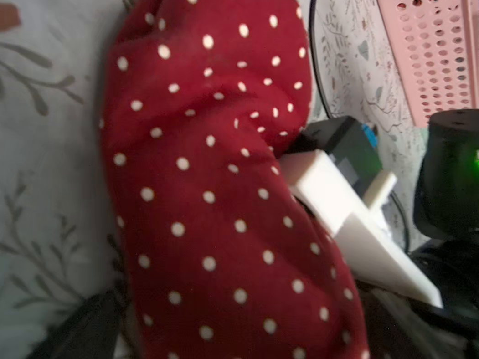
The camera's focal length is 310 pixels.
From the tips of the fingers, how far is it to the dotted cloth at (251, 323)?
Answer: 0.5 in
